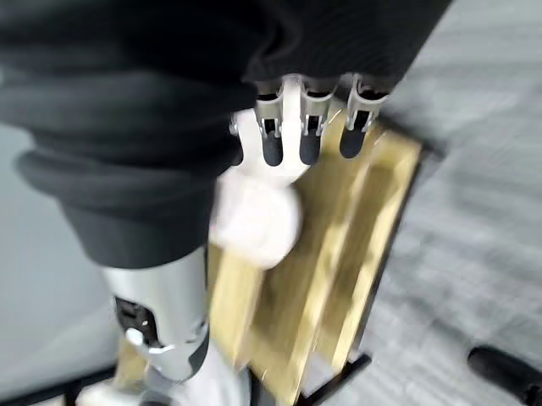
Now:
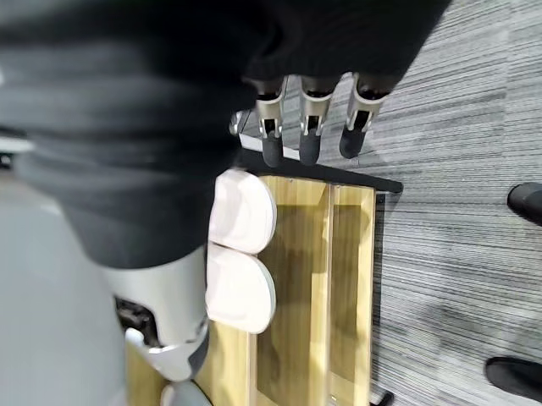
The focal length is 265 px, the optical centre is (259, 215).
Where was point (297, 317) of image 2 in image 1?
[299, 267]
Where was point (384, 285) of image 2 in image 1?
[393, 255]
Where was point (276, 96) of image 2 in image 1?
on the gripper
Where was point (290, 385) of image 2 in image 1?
[277, 326]
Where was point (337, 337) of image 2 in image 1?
[331, 295]
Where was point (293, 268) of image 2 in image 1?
[307, 218]
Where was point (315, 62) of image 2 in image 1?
on the gripper
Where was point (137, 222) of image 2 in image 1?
on the gripper
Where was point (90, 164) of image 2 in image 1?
on the gripper
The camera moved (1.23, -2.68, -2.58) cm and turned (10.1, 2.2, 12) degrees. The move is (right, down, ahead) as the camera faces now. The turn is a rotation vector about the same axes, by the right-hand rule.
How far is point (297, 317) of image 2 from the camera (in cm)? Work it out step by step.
In image 1: (299, 267)
Lens distortion: small
With the camera's turn undone = (299, 267) rotated by (-10.1, -2.2, -12) degrees = (306, 308)
Parallax in x = 306 - 297 = 9 px, too small to triangulate
Depth ≈ 49.6 cm
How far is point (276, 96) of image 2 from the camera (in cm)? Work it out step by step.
In image 1: it moves with the camera, so can't triangulate
Depth ≈ 12.4 cm
